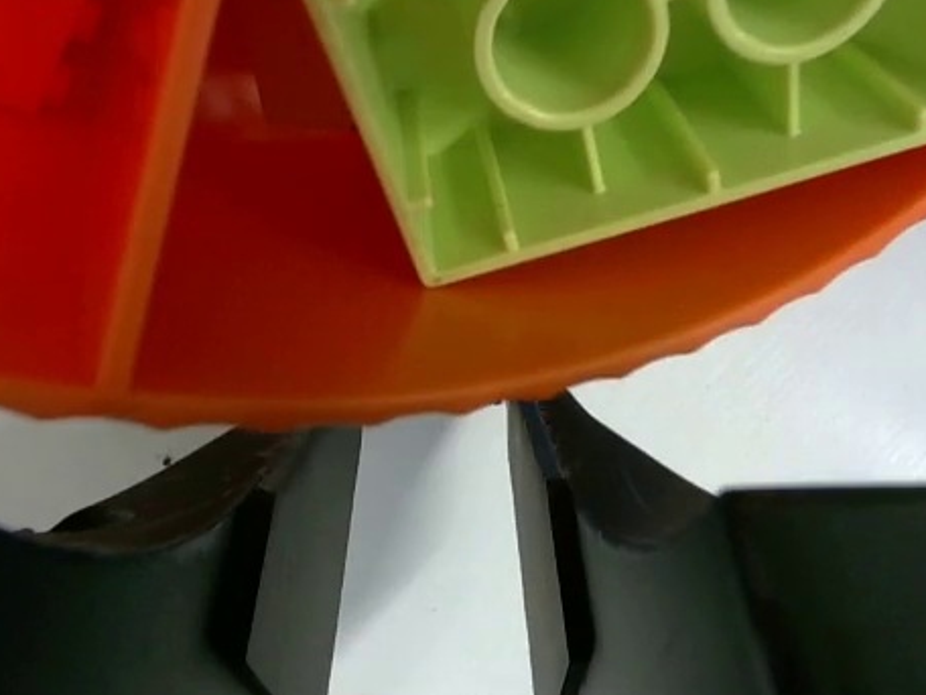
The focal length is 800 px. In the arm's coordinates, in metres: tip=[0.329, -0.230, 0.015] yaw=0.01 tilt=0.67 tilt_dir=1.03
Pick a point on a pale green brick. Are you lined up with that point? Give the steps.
Pale green brick: pixel (683, 7)
Where the gripper would land if it went straight down: (413, 352)
Offset right in the picture ≈ -0.007 m (measured in the arm's xy plane; from this camera angle, the point appears right of the landing spot)
Offset up in the picture ≈ 0.063 m
Picture right, in the arm's axes = (cos(yaw), sin(yaw)) = (cos(0.01), sin(0.01)) = (1.000, 0.010)
Picture up, in the arm's axes = (-sin(yaw), cos(yaw)) = (-0.010, 1.000)
Move = offset right × picture right + offset up × picture up = -0.007 × (1.000, 0.010) + 0.063 × (-0.010, 1.000) = (-0.008, 0.063) m
Goal = tip + move = (0.329, -0.230) + (-0.008, 0.063) = (0.321, -0.167) m
Length of the move = √((-0.008)² + 0.063²) = 0.064 m
Lined up (within 0.02 m)? 0.064 ≥ 0.02, so no
